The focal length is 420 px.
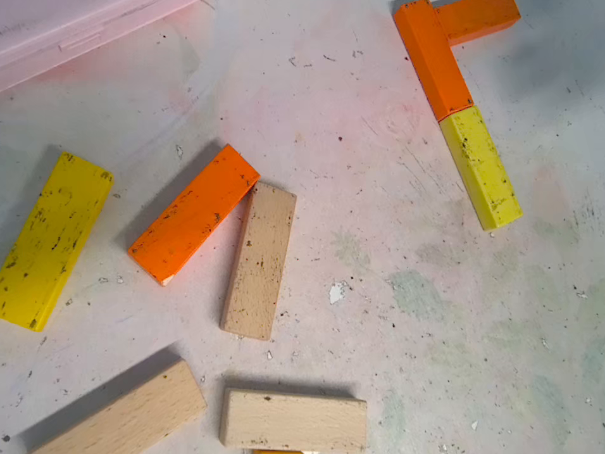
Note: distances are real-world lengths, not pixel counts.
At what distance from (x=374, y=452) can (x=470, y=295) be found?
0.129 metres

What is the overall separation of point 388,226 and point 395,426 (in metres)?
0.127

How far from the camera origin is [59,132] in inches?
9.55

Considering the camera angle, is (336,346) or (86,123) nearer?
(86,123)

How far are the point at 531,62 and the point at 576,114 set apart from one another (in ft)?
0.204

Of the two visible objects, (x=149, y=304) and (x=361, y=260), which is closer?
(x=149, y=304)

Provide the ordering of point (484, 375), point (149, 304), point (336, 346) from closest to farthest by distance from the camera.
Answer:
point (149, 304) → point (336, 346) → point (484, 375)

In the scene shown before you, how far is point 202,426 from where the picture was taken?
0.243 metres

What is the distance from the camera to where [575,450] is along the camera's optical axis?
0.340 meters

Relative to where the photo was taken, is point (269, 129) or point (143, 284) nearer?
point (143, 284)

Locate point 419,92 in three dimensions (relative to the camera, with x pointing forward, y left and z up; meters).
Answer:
(0.345, -0.092, 0.099)

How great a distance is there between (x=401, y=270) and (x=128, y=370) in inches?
7.48

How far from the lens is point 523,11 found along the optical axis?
1.333 ft

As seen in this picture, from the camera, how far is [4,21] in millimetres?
215

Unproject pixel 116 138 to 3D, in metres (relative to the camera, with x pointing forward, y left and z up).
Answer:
(0.254, 0.114, 0.050)

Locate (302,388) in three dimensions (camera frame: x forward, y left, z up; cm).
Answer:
(26.9, 0.1, -9.6)

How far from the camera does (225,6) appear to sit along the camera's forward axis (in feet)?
0.971

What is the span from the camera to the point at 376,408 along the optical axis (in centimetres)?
28.5

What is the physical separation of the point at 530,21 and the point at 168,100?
13.45 inches

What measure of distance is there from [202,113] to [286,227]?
8.9 cm

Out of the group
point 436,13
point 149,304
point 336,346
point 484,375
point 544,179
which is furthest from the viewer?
point 544,179

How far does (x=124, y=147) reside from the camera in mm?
254

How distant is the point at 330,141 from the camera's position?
0.308 meters
